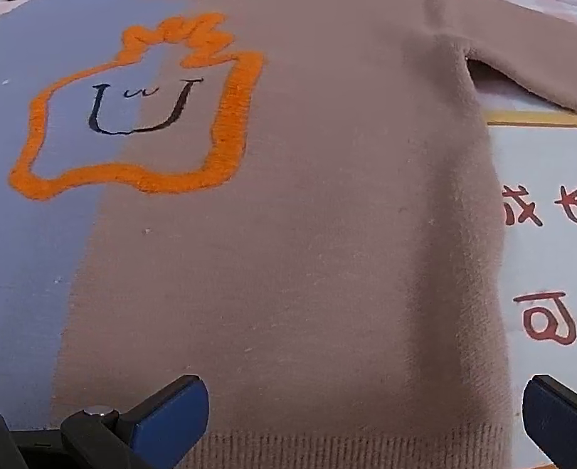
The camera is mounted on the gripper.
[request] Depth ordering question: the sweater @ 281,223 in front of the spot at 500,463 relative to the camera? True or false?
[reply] False
